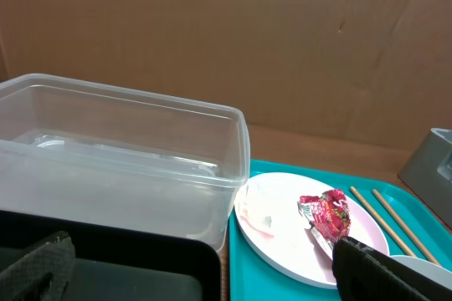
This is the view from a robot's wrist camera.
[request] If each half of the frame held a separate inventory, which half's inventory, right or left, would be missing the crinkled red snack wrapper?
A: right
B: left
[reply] B
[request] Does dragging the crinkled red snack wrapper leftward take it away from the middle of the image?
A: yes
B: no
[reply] B
